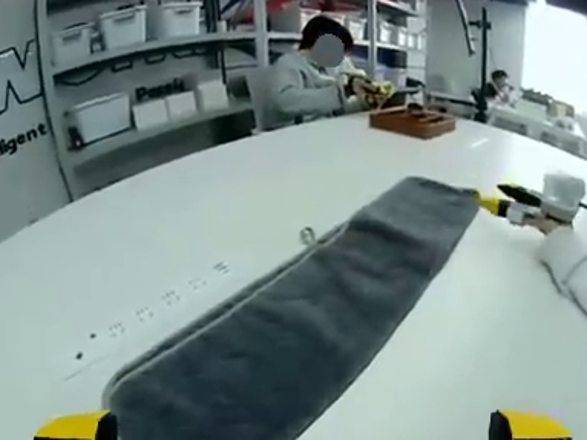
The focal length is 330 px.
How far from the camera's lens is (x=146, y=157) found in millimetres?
2410

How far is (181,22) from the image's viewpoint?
1720 millimetres

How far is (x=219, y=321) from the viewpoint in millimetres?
340

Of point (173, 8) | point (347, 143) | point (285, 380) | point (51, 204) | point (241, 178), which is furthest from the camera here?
point (51, 204)

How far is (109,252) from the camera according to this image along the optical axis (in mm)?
507

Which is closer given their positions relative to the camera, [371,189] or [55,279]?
[55,279]

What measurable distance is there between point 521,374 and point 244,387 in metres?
0.29

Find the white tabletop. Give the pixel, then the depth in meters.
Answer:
(417,413), 0.232 meters

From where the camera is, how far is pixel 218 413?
0.784 ft

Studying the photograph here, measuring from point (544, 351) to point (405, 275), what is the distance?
20.7cm

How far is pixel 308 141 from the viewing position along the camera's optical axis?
103.1 cm

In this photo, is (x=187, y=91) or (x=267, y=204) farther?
(x=187, y=91)

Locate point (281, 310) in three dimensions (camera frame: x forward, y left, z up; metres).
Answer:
(0.349, 0.014, -0.099)

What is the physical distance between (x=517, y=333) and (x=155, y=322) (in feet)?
1.43

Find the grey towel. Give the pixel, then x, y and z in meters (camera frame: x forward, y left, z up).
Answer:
(287, 344), at (0.307, 0.006, -0.123)

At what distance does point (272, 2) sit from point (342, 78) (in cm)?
213.9

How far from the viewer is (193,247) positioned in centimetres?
49.8

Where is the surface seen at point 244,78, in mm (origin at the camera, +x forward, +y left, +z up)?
(2761, 444, 1303)

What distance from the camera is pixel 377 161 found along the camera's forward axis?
0.83 m
